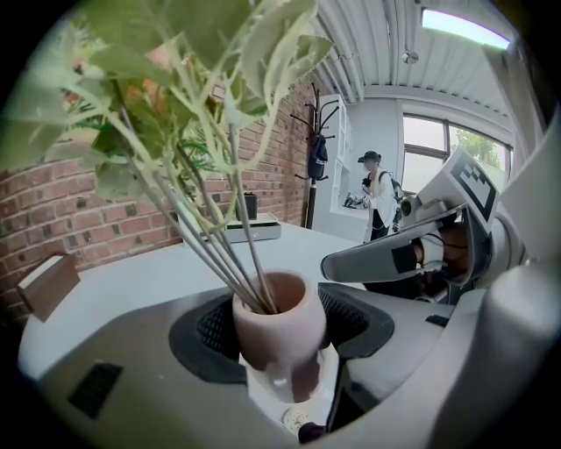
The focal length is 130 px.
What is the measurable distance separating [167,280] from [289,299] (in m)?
0.393

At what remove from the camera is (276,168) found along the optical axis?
945mm

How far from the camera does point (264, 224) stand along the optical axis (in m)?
0.609

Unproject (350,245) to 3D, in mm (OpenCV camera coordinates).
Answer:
(342, 110, 610)

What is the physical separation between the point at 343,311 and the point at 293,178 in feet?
3.856

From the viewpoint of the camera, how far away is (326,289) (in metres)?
0.094

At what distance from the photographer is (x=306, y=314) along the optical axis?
71mm

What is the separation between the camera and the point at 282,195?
1.081 meters

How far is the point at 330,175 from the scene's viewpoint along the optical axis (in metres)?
1.154

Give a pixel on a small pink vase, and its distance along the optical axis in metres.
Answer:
(279, 330), 0.065 metres

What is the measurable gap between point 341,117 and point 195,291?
5.440 feet

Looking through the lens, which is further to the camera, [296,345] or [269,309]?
[269,309]

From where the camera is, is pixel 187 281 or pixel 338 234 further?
pixel 338 234

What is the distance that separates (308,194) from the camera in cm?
146.6

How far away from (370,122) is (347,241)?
2.428 m

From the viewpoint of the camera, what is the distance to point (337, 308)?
0.261 feet

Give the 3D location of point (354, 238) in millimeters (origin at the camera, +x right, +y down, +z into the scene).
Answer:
(693, 144, 1157)

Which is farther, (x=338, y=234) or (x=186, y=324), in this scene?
(x=338, y=234)
